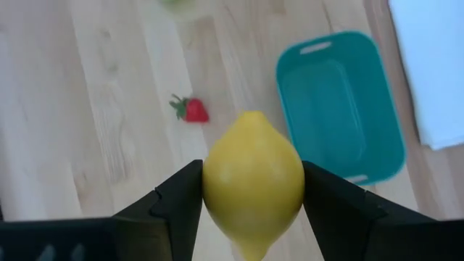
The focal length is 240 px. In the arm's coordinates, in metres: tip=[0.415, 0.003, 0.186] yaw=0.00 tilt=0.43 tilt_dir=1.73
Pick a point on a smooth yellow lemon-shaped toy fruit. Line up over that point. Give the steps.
Smooth yellow lemon-shaped toy fruit: pixel (253, 190)
Where the gripper would land: (255, 173)
Offset right in the image: about -0.001 m
Offset up in the image: about -0.003 m
Image right, in the arm's axes = (cos(yaw), sin(yaw)) = (cos(0.00), sin(0.00)) = (1.000, 0.000)
Image up, in the arm's axes = (-sin(yaw), cos(yaw)) = (0.000, 1.000)
Move = offset right * image right + offset up * image up = -0.001 * (1.000, 0.000) + (-0.003) * (0.000, 1.000) = (-0.001, -0.003) m
Target = tip + move = (0.415, 0.003) + (-0.001, -0.003) = (0.414, 0.000) m
Length of the move = sqrt((-0.001)^2 + (-0.003)^2) = 0.003 m
Lined up to begin with (within 0.02 m)? 0.003 < 0.02, so yes
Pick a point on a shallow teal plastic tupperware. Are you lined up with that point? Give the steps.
Shallow teal plastic tupperware: pixel (341, 105)
Where the gripper would land: (255, 173)
Offset right in the image: about 0.107 m
Offset up in the image: about 0.065 m
Image right, in the arm's axes = (cos(yaw), sin(yaw)) = (cos(0.00), sin(0.00)) = (1.000, 0.000)
Image up, in the arm's axes = (-sin(yaw), cos(yaw)) = (0.000, 1.000)
Move = offset right * image right + offset up * image up = 0.107 * (1.000, 0.000) + 0.065 * (0.000, 1.000) = (0.107, 0.065) m
Target = tip + move = (0.415, 0.003) + (0.107, 0.065) = (0.522, 0.068) m
Length of the move = sqrt(0.107^2 + 0.065^2) = 0.125 m
Lined up (within 0.02 m)? 0.125 >= 0.02, so no
